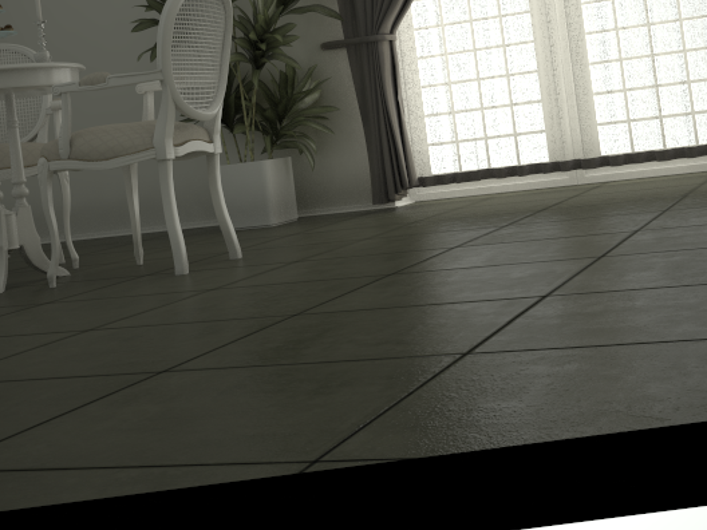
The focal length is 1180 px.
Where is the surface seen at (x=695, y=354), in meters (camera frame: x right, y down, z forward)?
(0.53, 0.14, 1.85)

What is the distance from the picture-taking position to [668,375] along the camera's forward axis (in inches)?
68.2

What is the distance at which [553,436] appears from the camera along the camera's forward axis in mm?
1499

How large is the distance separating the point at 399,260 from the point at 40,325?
3.63 feet

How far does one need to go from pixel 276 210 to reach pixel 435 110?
3.34ft

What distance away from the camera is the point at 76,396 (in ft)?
7.30

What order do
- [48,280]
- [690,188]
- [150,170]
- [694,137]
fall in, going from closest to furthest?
[48,280], [690,188], [694,137], [150,170]

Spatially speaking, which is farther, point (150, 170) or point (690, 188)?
point (150, 170)

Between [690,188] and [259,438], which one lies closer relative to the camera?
[259,438]

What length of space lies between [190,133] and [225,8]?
507 mm

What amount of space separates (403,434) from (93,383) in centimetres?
91

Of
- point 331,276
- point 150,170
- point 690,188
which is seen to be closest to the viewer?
point 331,276

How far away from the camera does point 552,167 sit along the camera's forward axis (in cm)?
625

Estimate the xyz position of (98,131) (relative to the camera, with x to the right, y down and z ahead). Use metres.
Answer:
(-0.93, -0.49, 4.38)

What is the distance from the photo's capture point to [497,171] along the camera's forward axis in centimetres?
631

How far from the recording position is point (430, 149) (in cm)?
648

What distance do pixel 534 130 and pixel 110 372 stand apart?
13.9ft

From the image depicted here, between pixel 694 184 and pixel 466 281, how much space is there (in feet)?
8.94

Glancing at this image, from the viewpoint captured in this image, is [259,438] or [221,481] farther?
[259,438]

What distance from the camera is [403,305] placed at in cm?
279

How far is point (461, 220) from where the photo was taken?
16.7 ft

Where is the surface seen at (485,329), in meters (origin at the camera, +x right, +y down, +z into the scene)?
(0.26, 0.12, 2.32)

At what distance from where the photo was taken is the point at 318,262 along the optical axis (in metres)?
4.07
